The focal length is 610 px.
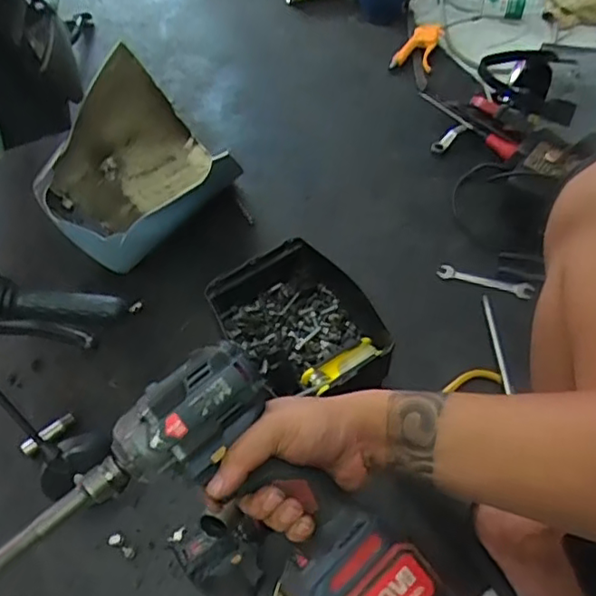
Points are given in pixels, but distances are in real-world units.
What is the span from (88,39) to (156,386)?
1182 mm

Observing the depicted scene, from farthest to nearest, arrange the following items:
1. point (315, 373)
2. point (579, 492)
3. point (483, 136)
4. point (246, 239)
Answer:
point (483, 136) > point (246, 239) > point (315, 373) > point (579, 492)

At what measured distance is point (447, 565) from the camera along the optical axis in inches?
29.05

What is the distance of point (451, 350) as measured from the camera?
36.70 inches

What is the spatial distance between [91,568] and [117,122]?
671 millimetres

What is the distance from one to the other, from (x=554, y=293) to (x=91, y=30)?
125.7 cm

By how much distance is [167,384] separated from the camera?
1.438 ft

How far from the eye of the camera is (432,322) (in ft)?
3.083

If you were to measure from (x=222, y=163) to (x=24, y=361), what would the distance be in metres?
0.415

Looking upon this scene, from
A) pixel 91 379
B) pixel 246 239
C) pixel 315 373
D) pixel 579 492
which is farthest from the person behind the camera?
pixel 246 239

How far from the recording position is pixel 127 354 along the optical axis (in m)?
0.948

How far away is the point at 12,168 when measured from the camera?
1.179 meters

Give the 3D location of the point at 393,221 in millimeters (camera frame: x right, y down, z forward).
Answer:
(168, -135, 1066)

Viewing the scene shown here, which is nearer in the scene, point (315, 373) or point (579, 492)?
point (579, 492)

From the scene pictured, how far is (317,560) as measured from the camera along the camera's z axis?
444 mm

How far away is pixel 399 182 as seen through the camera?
48.41 inches

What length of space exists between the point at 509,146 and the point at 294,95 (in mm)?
467

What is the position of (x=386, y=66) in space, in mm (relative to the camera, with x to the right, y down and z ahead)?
(179, -470, 1230)

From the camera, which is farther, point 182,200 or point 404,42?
point 404,42

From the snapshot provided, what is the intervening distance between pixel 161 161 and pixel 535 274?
66.9 centimetres

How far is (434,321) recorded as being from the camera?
0.940m

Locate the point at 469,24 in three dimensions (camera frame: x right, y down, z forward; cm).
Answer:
(40.5, -64.4, 142.7)
